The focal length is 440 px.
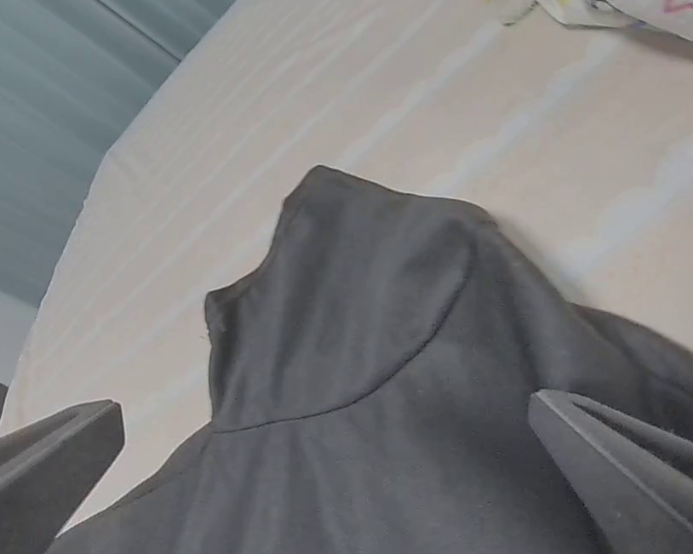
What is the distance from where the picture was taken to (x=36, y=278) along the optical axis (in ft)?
6.506

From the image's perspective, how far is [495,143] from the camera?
204mm

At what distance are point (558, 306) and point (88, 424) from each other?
0.127 meters

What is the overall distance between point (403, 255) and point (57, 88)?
169.1 cm

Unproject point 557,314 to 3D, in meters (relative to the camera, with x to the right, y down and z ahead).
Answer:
(0.063, 0.013, 0.128)

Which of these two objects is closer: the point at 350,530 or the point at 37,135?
the point at 350,530

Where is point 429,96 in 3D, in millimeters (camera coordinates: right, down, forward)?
(52, -108, 253)

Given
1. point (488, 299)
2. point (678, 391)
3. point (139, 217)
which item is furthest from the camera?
point (139, 217)

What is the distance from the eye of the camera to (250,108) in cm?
45.8

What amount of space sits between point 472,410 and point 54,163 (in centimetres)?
192.7

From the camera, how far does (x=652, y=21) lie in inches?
5.02

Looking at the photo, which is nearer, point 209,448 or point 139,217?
point 209,448

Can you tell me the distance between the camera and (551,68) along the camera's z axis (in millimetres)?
195

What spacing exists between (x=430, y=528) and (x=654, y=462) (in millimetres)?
99

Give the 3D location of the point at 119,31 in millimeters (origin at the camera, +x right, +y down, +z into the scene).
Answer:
(-766, -799, 1210)

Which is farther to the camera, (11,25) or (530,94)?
(11,25)

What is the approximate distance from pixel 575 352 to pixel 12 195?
7.067 ft

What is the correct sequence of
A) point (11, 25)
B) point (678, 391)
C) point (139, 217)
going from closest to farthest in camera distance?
point (678, 391)
point (139, 217)
point (11, 25)

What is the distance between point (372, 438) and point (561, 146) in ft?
0.477

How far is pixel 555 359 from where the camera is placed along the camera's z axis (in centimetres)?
12.5

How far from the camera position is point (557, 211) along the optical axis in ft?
0.552

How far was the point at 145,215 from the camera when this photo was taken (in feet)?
1.841

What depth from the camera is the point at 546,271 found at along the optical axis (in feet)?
0.533
